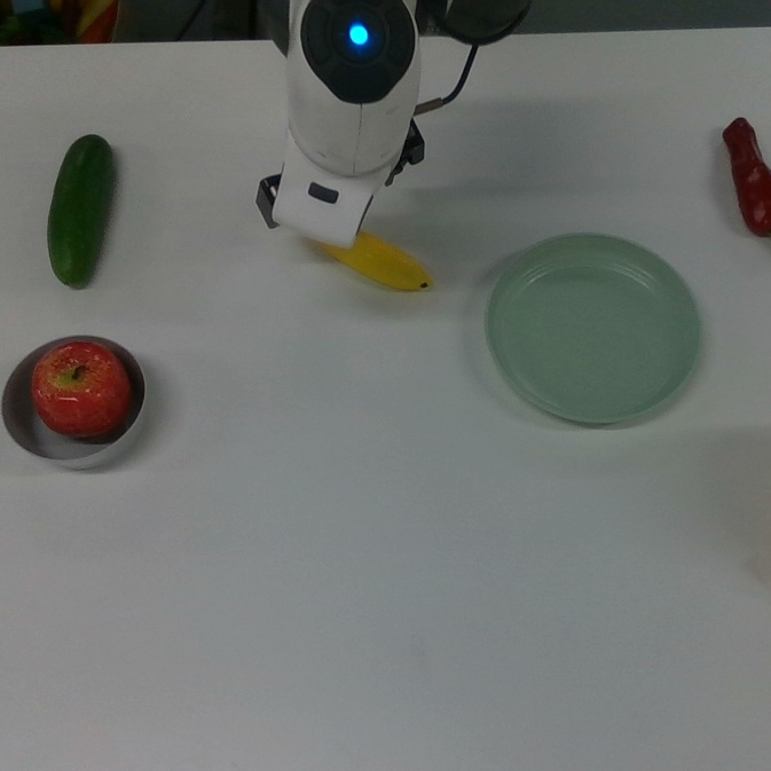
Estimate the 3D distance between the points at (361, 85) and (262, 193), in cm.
27.0
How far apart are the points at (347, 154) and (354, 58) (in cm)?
9.0
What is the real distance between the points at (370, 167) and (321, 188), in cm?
4.2
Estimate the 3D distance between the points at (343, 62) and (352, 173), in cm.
13.3
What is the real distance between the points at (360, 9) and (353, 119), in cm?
6.4
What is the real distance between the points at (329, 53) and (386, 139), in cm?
7.9
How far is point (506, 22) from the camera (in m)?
0.695
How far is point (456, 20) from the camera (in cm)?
68.7
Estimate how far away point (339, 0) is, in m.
0.607
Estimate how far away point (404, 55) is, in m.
0.617
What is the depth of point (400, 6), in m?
0.614
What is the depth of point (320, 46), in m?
0.608
